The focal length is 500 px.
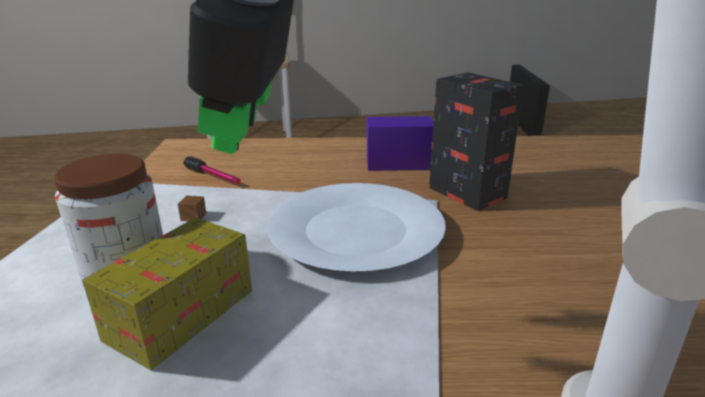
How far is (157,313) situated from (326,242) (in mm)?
222

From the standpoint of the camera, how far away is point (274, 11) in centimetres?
31.0

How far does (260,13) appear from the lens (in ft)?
0.983

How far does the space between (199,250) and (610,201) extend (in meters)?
0.542

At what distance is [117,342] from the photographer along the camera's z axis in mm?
421

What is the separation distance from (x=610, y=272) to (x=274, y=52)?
16.62 inches

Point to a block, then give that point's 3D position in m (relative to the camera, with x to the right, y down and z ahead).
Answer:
[399,142], at (0.071, -0.084, 0.759)

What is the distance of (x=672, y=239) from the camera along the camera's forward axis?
0.820 ft

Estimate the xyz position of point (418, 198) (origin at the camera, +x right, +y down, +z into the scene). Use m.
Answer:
(0.087, -0.001, 0.655)

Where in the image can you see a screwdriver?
(202, 168)

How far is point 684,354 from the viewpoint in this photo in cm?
42.5

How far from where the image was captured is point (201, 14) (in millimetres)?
282

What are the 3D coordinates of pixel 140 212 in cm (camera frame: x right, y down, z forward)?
(-20.4, 1.3, 48.0)

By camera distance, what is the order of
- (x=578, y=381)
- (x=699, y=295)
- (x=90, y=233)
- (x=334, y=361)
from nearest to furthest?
(x=699, y=295) → (x=578, y=381) → (x=334, y=361) → (x=90, y=233)

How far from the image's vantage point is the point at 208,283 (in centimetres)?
44.5

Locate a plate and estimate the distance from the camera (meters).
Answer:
[356,227], 0.610 meters

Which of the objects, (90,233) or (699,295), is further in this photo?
(90,233)

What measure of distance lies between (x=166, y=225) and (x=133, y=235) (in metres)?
0.147

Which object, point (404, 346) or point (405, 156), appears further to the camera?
point (405, 156)

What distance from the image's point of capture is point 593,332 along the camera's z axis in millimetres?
450

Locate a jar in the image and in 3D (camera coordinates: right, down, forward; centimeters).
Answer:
(106,209), at (-22.4, 1.0, 45.6)
